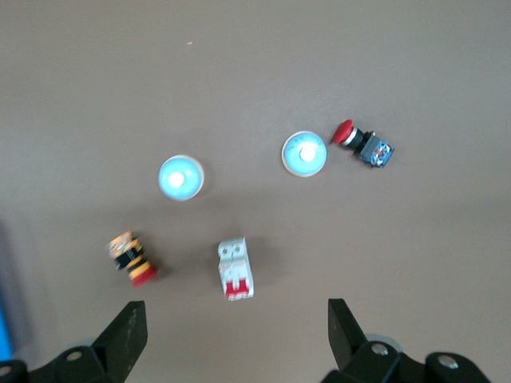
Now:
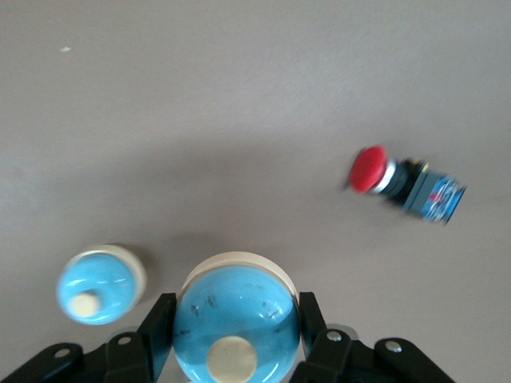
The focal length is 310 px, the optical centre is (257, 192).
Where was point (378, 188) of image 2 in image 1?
[346, 142]
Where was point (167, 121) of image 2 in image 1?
[236, 90]
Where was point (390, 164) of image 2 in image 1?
[354, 129]
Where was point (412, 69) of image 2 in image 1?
[374, 83]
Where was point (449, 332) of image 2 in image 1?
[382, 245]
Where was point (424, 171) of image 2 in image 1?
[372, 135]
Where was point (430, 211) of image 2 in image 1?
[375, 159]
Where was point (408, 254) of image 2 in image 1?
[362, 190]
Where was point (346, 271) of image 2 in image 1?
[324, 195]
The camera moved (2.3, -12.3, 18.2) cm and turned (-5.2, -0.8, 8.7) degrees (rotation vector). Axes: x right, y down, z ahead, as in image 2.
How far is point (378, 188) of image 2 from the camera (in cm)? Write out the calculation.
Match in image 1: (346, 142)
Lens distortion: small
Corrected for the turn = (346, 142) rotated by (5.2, 0.8, -8.7) degrees = (342, 99)
Disparity in y = 99 - 188 = -89 px
Pixels from centre = 99 - 192 = -93 px
Depth = (focal length * move down - pixels from centre * move ahead) / disparity = (310 * (-12.3) - (-93) * 18.2) / (-89) = (-3813 - (-1692.6)) / (-89) = -2120.4 / (-89) = 23.8 cm
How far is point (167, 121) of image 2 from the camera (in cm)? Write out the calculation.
Match in image 1: (236, 90)
Lens distortion: small
Corrected for the turn = (236, 90) rotated by (5.2, 0.8, -8.7) degrees = (222, 62)
Disparity in y = 62 - 121 = -59 px
Pixels from centre = 62 - 192 = -130 px
Depth = (focal length * move down - pixels from centre * move ahead) / disparity = (310 * (-12.3) - (-130) * 18.2) / (-59) = (-3813 - (-2366)) / (-59) = -1447 / (-59) = 24.5 cm
